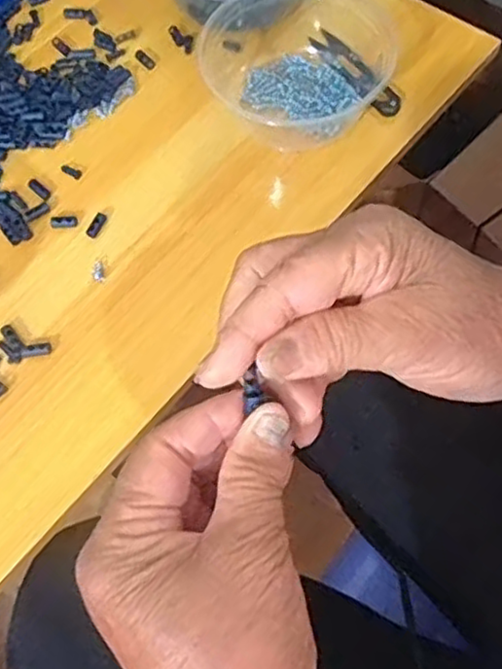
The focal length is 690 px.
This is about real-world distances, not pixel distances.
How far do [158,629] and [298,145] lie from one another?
37.7 centimetres

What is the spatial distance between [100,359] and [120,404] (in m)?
0.03

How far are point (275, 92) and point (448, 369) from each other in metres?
0.34

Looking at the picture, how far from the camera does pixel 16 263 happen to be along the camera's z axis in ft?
1.56

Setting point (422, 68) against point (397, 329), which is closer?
point (397, 329)

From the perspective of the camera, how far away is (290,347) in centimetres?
24.7

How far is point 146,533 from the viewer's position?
231 millimetres

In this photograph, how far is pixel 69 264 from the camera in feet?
1.55

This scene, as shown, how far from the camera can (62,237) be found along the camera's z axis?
1.577ft

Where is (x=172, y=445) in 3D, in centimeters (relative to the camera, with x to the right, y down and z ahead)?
(-2.8, 4.0, 25.0)

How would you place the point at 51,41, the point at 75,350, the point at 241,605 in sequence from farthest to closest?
the point at 51,41, the point at 75,350, the point at 241,605

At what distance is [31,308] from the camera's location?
0.46 metres

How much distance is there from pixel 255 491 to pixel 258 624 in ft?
0.14

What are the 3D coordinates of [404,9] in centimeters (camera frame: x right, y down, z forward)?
(12.6, -26.9, 55.4)

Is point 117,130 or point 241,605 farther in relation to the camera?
point 117,130

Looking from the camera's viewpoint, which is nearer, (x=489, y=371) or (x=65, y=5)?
(x=489, y=371)

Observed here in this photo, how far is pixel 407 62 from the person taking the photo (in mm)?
525

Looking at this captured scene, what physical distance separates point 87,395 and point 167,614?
0.24m

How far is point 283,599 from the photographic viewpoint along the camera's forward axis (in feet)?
0.72

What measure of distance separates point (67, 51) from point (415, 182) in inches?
18.89

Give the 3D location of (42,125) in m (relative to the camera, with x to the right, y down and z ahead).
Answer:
(-0.161, -0.161, 0.517)

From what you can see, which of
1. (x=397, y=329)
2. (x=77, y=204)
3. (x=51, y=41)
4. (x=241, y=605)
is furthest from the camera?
(x=51, y=41)

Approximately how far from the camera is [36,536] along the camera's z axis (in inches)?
16.36
